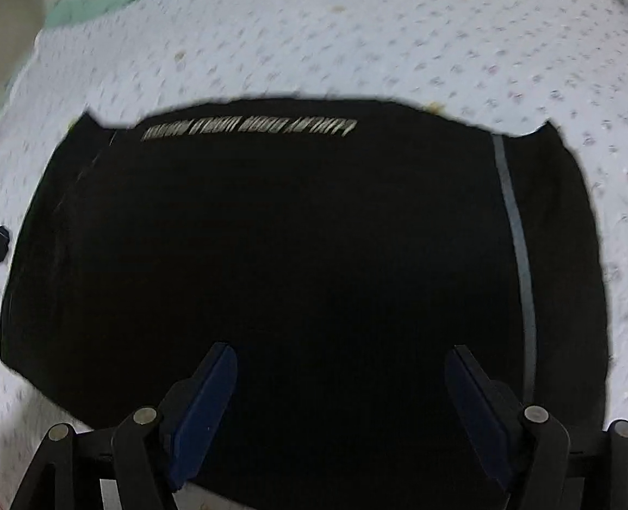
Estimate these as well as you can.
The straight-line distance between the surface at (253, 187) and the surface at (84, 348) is 187 millimetres.
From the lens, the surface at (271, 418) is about 174 millimetres away.
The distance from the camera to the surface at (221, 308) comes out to 206 millimetres.
